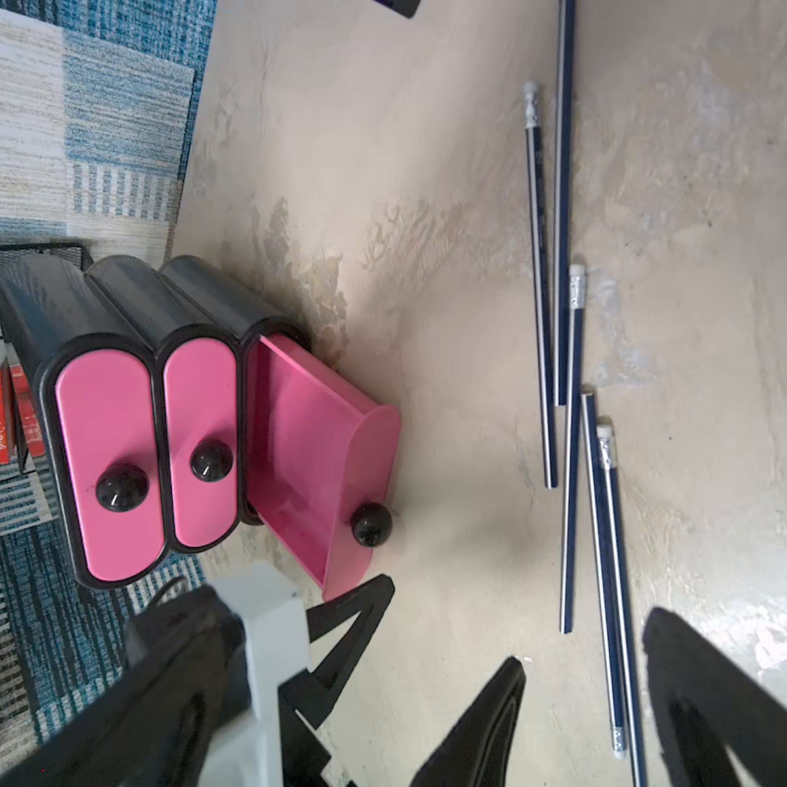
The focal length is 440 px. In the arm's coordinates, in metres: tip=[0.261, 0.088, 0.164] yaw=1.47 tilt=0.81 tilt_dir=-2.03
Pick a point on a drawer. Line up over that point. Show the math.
Drawer: pixel (313, 437)
Where the gripper would land: (670, 458)
Gap right in the image ≈ -0.283 m
Gap up in the image ≈ -0.051 m, after correcting for the viewing angle (in raw pixels, the point is above the landing spot)
Image right, in the arm's axes = (cos(yaw), sin(yaw)) = (cos(1.47), sin(1.47)) = (0.101, 0.995)
Image up, in the arm's axes = (-sin(yaw), cos(yaw)) = (-0.995, 0.101)
Move = gap right · image right + gap up · image up = -0.283 · (0.101, 0.995) + (-0.051) · (-0.995, 0.101) = (0.022, -0.287) m
Target = tip + move = (0.261, 0.088) + (0.022, -0.287) = (0.283, -0.199) m
Length of the move = √(0.022² + (-0.287)²) = 0.288 m
Lined up already (within 0.02 m)? 0.288 ≥ 0.02, so no
